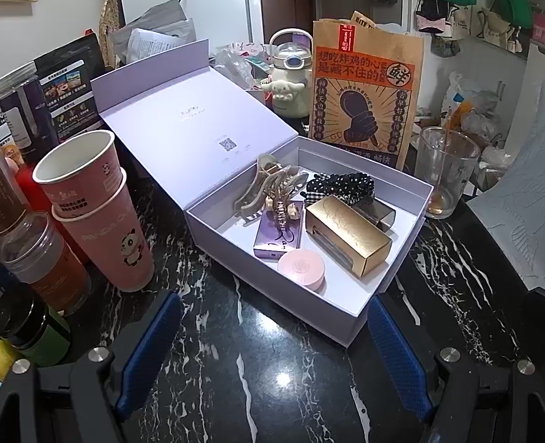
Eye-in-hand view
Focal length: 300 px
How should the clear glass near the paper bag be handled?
Grip gently and keep upright
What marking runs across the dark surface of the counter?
Thin white veins
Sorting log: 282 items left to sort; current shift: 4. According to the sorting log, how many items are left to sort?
There are 282 items left to sort.
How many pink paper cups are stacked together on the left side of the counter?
Two cups
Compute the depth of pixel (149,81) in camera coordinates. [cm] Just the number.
40.0
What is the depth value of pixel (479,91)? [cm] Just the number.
160.1
